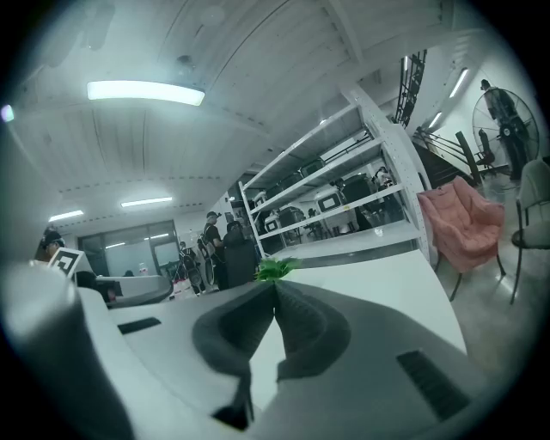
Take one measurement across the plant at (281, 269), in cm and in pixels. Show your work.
Real size ≈ 12.6 cm
Edge pixels: (259, 269), (293, 269)
Size in pixels = 293 - 259 = 34 px
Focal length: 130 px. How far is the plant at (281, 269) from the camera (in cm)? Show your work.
Distance from the camera = focal length * real size / size in pixels = 130 * 12.6 / 34 = 48.2 cm
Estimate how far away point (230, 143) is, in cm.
219.6
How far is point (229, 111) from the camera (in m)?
1.508
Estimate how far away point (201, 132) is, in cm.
167.8
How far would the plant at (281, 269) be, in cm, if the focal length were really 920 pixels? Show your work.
Distance from the camera = focal length * real size / size in pixels = 920 * 12.6 / 34 = 340.9 cm
